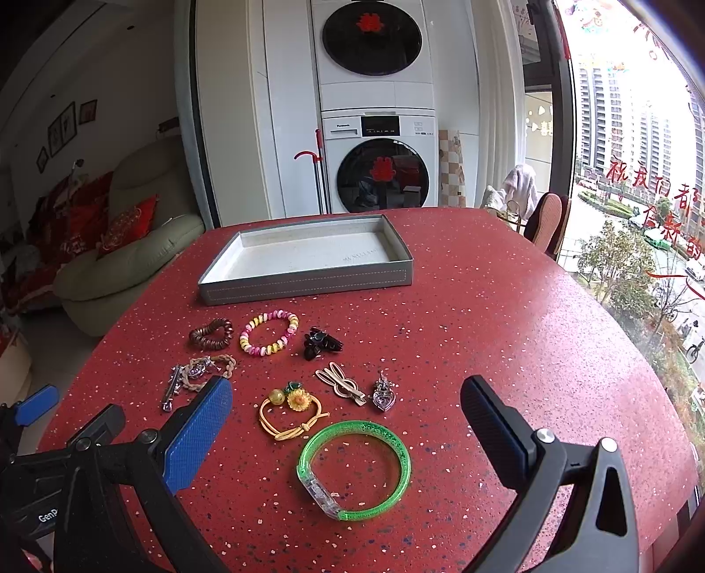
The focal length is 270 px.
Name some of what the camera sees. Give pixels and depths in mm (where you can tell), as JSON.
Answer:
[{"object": "yellow flower cord", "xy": [291, 412]}, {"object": "pink-yellow bead bracelet", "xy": [269, 333]}, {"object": "green bangle", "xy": [355, 470]}, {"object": "empty grey tray", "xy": [304, 282], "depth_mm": 338}, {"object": "bunny clip", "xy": [342, 388], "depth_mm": 226}]

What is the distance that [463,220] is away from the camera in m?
0.560

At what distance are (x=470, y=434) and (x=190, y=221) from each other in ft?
4.274

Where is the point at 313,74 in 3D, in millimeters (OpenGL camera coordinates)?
(-165, 1160, -1023)

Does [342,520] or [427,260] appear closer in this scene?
[342,520]

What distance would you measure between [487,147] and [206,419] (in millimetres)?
1477

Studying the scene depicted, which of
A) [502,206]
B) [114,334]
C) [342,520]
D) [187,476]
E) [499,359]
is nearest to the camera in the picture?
[187,476]

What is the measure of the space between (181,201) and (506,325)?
160.7 centimetres

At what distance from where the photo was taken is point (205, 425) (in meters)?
0.082

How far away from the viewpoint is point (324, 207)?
4.146 ft

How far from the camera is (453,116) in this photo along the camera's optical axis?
123.5cm

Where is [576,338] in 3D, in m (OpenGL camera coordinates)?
(0.272, -0.044, -0.229)

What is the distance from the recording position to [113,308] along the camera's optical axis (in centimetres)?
95.4

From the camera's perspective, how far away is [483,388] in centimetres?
8.8

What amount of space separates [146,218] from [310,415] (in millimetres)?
1559

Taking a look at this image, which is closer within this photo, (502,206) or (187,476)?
(187,476)

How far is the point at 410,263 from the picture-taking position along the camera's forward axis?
33.2cm

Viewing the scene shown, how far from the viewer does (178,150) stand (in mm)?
1256
